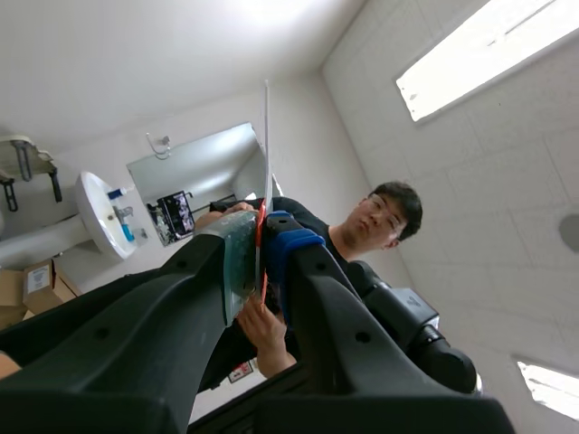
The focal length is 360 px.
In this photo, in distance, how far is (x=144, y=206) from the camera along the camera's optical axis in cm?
225.5

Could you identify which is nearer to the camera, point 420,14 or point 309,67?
point 420,14

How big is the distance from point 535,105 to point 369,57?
95.3 centimetres

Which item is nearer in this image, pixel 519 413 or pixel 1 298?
pixel 1 298

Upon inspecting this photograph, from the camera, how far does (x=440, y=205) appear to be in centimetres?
201.0

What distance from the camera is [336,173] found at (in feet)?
8.356

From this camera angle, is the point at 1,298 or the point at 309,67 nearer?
the point at 1,298

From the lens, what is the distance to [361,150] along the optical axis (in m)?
2.477

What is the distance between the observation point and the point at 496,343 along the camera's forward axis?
2.087 metres

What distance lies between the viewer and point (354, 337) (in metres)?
0.066

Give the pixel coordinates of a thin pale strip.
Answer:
(266,145)

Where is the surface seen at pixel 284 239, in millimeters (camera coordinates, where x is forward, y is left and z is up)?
(103, 3, -7)

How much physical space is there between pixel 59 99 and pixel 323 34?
4.577 feet

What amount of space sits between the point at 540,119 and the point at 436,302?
4.921ft

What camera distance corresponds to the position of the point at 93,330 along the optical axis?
0.062 m

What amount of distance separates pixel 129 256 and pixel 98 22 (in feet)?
4.485

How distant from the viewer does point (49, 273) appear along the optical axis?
175.8 centimetres

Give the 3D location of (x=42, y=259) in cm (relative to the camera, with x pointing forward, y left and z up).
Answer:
(189.7, 136.9, -24.4)
